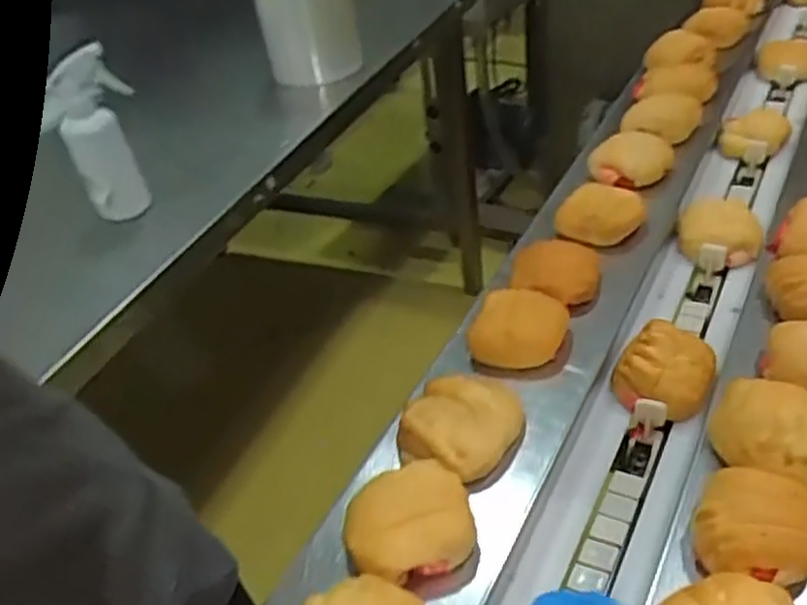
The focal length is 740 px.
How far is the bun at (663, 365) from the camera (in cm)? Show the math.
Opposite edges: (672, 323), (630, 412)
Physical size ~ 9.3 cm
Size in pixels = sqrt((672 - 630)**2 + (412 - 323)**2) = 98 px
Depth = focal length * physical size / size in pixels = 740 * 9.3 / 98 = 70.2 cm
